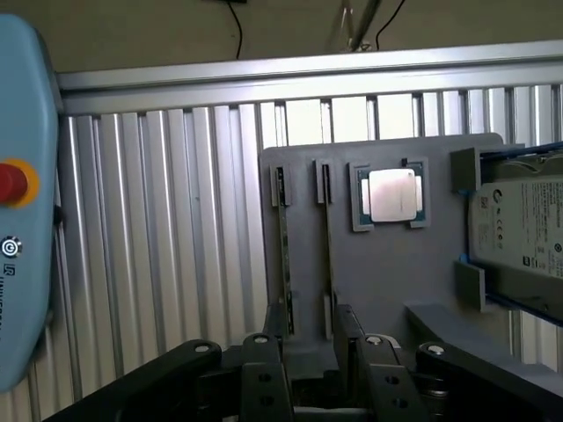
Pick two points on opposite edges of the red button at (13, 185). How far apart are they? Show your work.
True size ≈ 2.6 cm
Edge pixels: (13, 166), (13, 201)
Size in pixels = 201 - 166 = 35 px
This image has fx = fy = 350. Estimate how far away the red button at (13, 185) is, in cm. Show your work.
Depth = focal length × true size / size in pixels = 350 × 2.6 / 35 = 26.0 cm
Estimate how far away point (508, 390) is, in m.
0.079
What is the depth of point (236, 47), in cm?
111.3
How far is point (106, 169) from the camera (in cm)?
30.3
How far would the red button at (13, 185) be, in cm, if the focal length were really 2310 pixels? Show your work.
Depth = focal length × true size / size in pixels = 2310 × 2.6 / 35 = 171.6 cm
